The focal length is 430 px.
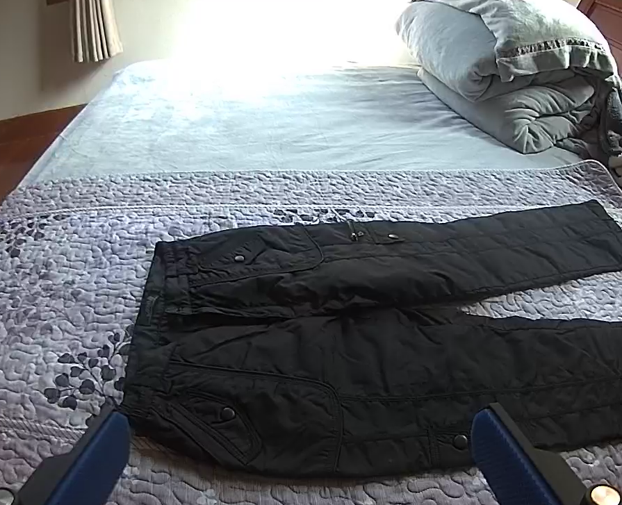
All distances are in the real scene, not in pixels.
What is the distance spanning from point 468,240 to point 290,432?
48.0cm

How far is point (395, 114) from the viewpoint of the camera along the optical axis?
1.256 metres

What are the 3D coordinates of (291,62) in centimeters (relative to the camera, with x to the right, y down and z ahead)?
(-7.4, -77.0, 160.8)

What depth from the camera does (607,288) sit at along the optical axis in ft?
2.182

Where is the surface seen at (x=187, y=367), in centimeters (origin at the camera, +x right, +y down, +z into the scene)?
(-14.9, 13.7, 48.7)

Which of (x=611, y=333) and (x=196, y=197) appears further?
(x=196, y=197)

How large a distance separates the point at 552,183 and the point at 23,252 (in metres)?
1.197

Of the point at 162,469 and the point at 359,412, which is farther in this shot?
the point at 359,412

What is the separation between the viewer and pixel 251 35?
2.010 meters

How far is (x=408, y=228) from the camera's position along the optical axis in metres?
0.762

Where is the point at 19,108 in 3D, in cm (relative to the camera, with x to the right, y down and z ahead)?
(-176.3, -92.4, 205.1)

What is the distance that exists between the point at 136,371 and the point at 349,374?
26.5 centimetres

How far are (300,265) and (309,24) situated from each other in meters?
1.828

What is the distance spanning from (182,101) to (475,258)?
102.7 cm

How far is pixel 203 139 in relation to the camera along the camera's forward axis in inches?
42.07

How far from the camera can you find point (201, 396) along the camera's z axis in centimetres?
45.7

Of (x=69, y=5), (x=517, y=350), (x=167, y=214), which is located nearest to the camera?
(x=517, y=350)

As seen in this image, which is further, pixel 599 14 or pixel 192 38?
pixel 192 38

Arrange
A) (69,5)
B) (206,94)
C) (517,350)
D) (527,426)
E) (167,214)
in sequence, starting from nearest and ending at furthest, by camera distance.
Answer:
(527,426) → (517,350) → (167,214) → (206,94) → (69,5)

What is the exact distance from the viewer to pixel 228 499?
1.267 feet

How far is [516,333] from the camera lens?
1.856 feet

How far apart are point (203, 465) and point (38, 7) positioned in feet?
8.171

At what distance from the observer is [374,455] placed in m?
0.430
